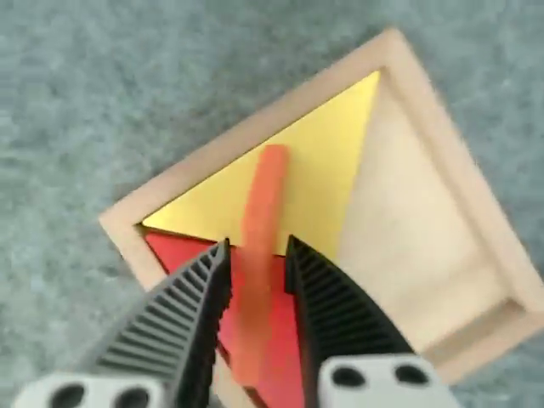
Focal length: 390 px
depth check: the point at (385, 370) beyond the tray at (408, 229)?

No.

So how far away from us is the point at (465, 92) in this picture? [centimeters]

Roughly 13.1 centimeters.

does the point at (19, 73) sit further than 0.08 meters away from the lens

Yes.

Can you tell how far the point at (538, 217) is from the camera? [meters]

Roughly 0.137 meters.

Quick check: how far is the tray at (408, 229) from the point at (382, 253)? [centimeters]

Roughly 1.2 centimeters.

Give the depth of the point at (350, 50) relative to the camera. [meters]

Roughly 0.128 meters.

